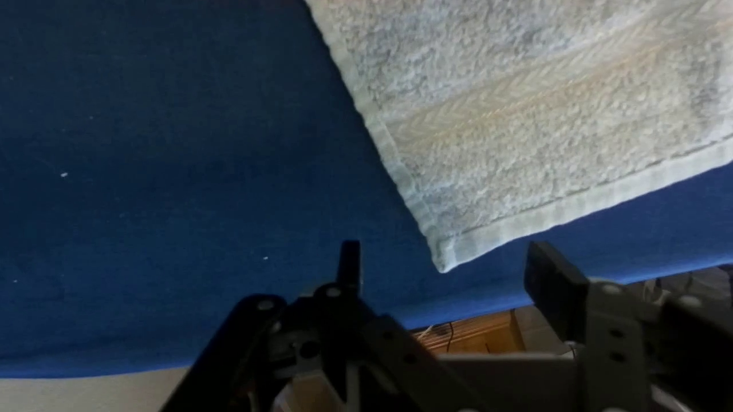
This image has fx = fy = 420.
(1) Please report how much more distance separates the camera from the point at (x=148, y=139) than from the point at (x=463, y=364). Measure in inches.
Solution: Around 2.9 inches.
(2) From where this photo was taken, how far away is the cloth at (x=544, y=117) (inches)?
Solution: Around 6.5 inches.
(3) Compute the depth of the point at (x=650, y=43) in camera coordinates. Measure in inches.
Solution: Around 6.0 inches.
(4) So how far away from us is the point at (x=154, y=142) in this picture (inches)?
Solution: Around 6.6 inches.
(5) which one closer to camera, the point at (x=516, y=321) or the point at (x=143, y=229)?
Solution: The point at (x=143, y=229).
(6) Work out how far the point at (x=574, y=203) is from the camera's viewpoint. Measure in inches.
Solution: Around 7.1 inches.
